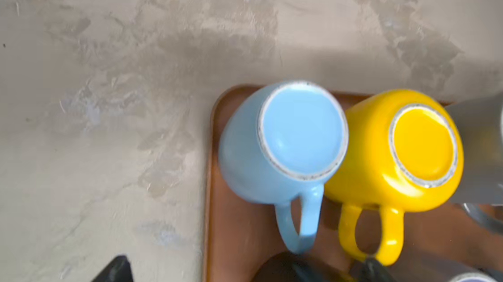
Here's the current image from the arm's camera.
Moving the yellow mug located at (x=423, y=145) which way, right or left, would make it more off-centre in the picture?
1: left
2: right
2
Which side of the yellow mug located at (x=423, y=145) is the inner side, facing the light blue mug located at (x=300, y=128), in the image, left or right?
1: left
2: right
1
